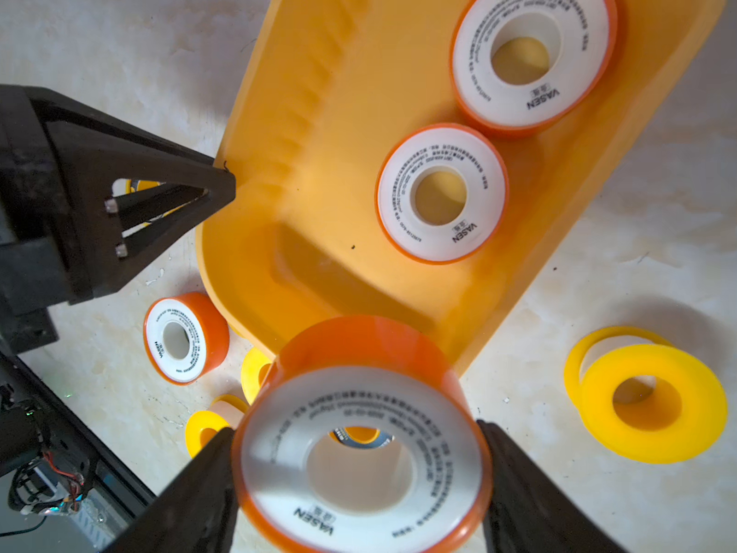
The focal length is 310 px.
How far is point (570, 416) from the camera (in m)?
0.187
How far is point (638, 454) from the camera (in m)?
0.156
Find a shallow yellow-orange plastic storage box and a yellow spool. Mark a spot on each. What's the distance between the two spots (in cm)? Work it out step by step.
Shallow yellow-orange plastic storage box: pixel (347, 79), depth ≈ 20.9 cm
Yellow spool: pixel (663, 429), depth ≈ 15.2 cm
Offset across the image ≈ 24.8 cm
Depth offset = 20.9 − 15.2 = 5.7 cm
Straight-line distance = √(offset across the image² + depth offset²) = √(24.8² + 5.7²) = 25.4 cm
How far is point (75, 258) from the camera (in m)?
0.127
